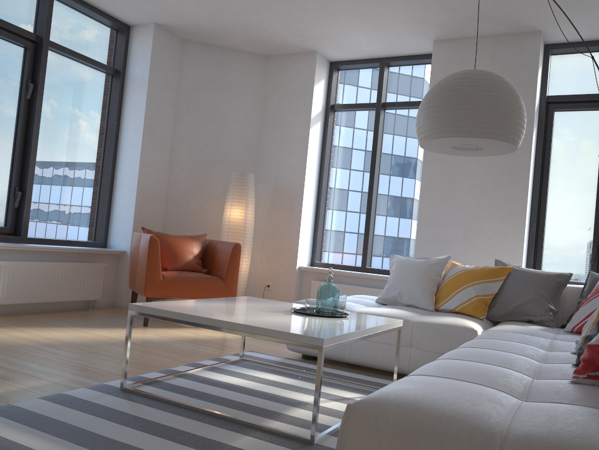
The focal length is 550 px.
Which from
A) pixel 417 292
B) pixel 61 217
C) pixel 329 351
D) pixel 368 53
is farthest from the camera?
pixel 368 53

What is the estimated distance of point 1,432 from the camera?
205cm

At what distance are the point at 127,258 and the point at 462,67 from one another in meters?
3.87

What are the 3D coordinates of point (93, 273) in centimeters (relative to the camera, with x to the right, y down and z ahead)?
(-200, 47, 534)

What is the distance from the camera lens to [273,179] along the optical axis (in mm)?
6300

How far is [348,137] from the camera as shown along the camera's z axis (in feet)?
21.0

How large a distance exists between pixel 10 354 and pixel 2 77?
2.73 m

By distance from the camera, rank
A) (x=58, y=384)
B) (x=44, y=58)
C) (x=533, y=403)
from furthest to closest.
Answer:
(x=44, y=58) > (x=58, y=384) > (x=533, y=403)

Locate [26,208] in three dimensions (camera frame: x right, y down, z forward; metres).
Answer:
(-2.48, -0.15, 4.99)

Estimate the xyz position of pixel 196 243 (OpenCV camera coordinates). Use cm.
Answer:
(-101, 18, 539)

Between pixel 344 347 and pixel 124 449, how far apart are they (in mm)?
2008

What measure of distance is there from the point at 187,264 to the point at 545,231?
3.46 meters

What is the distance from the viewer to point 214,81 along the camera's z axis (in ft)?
20.6

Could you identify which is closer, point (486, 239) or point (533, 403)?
point (533, 403)

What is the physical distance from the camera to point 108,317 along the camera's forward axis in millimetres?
5062

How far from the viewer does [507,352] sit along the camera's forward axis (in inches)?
98.8

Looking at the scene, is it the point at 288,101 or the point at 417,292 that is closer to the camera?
the point at 417,292

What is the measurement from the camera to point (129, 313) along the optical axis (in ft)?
9.06

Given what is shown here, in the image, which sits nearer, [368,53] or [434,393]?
[434,393]

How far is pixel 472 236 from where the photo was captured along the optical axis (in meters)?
5.23

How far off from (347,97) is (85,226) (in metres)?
3.26

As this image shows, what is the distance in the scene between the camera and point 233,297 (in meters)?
3.54

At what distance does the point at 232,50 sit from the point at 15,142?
2.58m
